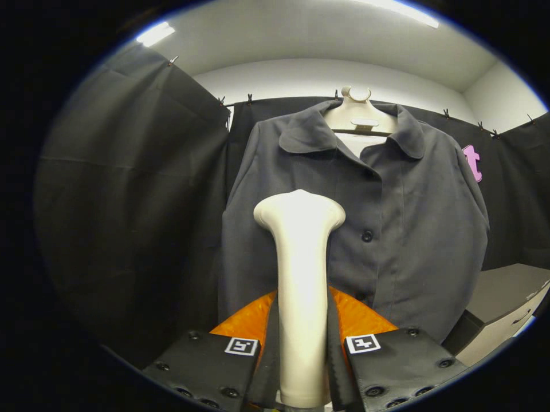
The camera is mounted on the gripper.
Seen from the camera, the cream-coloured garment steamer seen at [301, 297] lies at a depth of 0.10 metres.
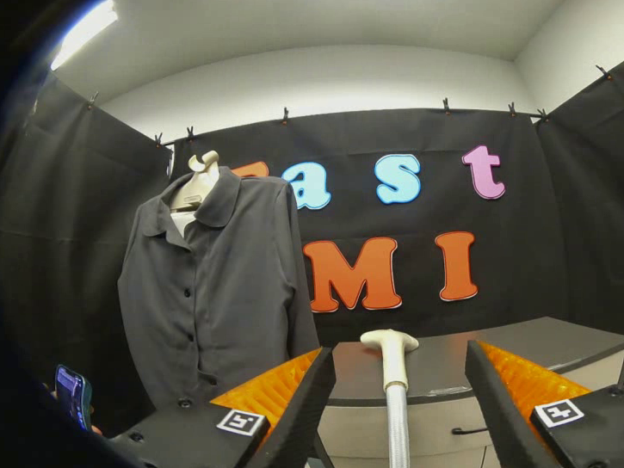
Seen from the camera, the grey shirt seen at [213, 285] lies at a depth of 0.51 metres.
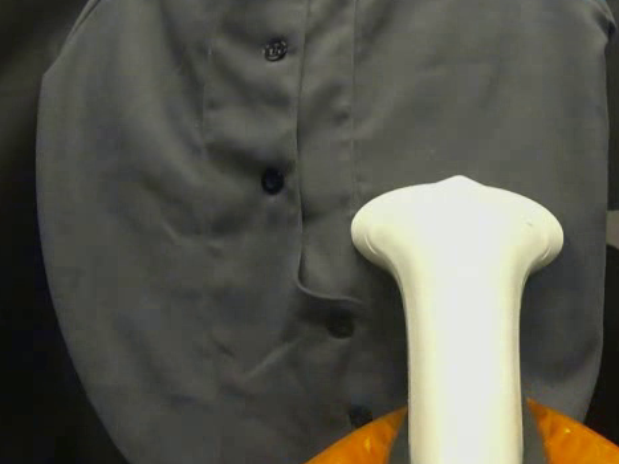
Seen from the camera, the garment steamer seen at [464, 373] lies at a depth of 0.11 metres.
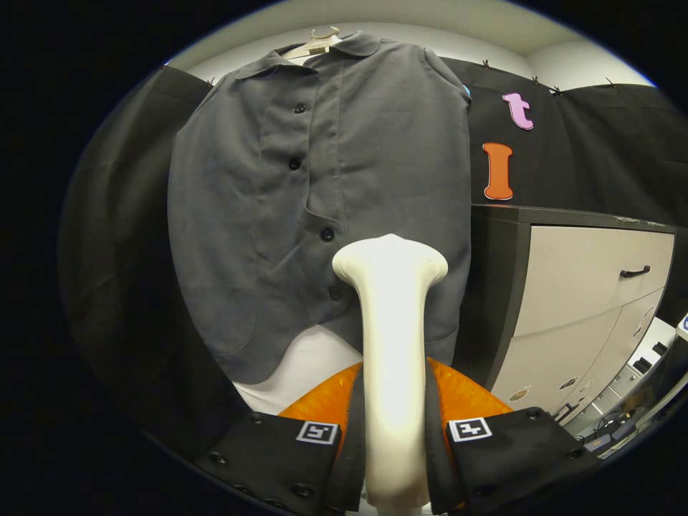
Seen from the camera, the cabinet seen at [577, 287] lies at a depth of 0.19 metres.
